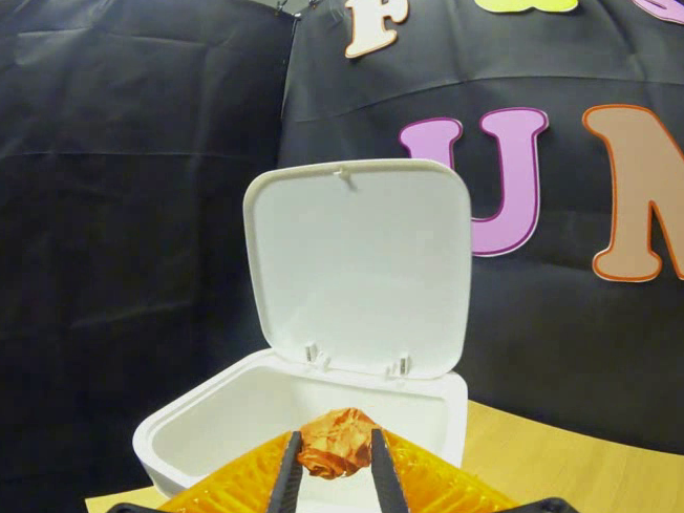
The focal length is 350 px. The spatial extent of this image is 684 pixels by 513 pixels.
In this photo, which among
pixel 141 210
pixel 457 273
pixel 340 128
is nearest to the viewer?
pixel 457 273

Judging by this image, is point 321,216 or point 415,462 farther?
point 321,216

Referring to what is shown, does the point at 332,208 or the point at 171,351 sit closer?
the point at 332,208

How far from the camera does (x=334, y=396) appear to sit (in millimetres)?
298

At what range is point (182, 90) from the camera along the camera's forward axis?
0.94m

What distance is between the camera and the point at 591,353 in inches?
18.22

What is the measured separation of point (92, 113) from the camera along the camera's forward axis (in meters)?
0.72

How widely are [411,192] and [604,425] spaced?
23.86 inches

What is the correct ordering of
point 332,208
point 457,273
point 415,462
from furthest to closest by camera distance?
point 332,208 → point 457,273 → point 415,462

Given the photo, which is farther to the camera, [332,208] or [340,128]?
[340,128]

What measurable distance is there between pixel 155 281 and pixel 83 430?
56.7cm

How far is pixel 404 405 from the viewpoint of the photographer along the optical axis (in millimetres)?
266

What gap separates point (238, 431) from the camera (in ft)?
0.89

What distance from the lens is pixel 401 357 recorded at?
28.1cm

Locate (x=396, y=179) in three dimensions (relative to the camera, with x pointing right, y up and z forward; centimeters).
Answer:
(4.1, 6.8, 25.8)

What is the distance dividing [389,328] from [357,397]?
0.08 metres

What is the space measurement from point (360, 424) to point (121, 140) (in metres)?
1.07

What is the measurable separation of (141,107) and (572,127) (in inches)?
43.82

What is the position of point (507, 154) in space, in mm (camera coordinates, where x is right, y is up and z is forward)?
(294, 220, 553)

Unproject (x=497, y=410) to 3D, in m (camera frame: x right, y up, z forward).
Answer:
(0.318, -0.333, 0.574)

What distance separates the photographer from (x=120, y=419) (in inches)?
30.23

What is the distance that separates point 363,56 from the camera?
0.71 m

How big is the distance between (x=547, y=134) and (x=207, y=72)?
3.256ft
